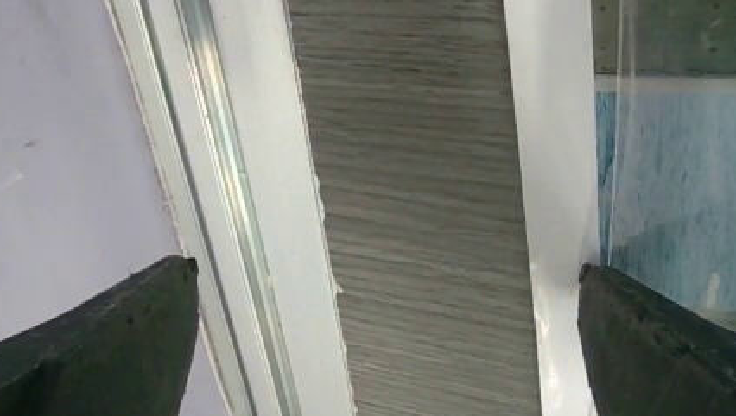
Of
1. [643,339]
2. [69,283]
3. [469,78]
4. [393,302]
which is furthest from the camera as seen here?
[69,283]

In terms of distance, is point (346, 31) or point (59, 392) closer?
point (59, 392)

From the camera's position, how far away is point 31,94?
0.21m

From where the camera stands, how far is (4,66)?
0.20 m

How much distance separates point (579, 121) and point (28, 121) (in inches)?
5.99

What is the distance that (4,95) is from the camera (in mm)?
200

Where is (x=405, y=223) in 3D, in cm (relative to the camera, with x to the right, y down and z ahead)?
(0.8, 0.3, 16.4)

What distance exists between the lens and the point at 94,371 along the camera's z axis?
0.335 feet

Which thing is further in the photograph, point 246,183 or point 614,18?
point 246,183

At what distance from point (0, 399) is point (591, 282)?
104 mm

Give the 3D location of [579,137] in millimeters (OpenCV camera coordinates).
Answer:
(39, -13, 134)

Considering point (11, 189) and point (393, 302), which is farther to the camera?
point (11, 189)

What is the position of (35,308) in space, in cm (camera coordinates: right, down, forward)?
(-9.6, 2.9, 22.1)

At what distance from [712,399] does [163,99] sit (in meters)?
0.18

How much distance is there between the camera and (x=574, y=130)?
0.13m

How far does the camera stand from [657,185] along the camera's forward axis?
0.435 ft

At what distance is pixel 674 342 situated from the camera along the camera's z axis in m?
0.10

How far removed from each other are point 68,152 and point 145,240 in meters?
0.04

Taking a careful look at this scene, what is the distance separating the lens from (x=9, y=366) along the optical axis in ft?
0.30

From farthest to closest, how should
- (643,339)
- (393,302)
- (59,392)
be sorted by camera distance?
1. (393,302)
2. (643,339)
3. (59,392)

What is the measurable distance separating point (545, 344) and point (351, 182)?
56mm

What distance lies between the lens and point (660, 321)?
0.11 m

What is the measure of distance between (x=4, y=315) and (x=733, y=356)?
0.19 meters
